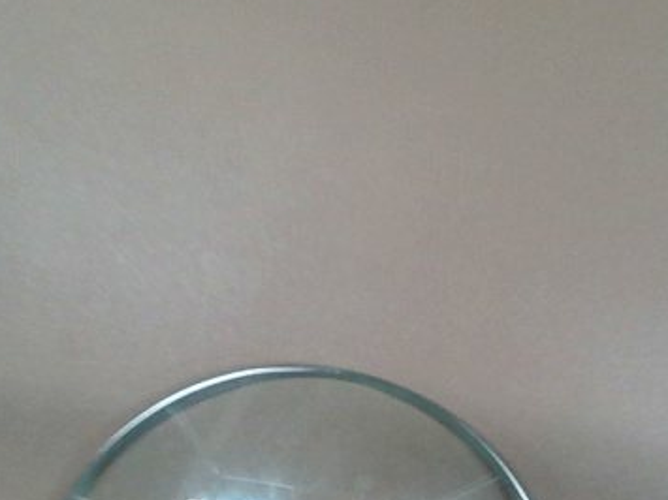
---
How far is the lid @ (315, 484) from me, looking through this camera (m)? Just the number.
0.325
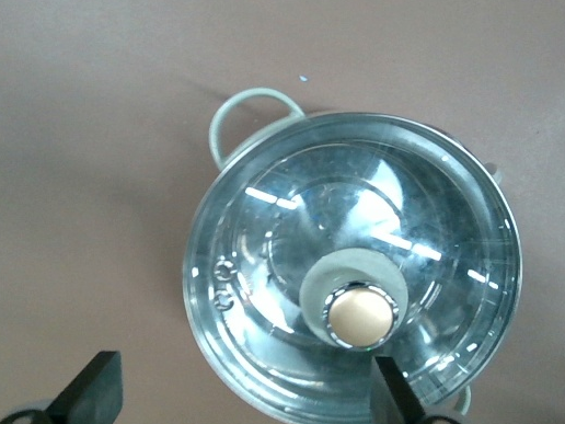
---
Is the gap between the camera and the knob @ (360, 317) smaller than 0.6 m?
yes
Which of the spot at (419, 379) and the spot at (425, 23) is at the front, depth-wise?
spot at (419, 379)
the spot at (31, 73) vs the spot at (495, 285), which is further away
spot at (31, 73)
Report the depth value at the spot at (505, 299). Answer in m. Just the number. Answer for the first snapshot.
0.337
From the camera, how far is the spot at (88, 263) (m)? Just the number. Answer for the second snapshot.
0.443
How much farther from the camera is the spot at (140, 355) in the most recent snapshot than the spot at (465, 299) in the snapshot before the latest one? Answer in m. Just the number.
0.123
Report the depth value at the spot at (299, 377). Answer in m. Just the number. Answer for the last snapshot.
0.333
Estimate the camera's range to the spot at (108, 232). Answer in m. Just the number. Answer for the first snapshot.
0.343
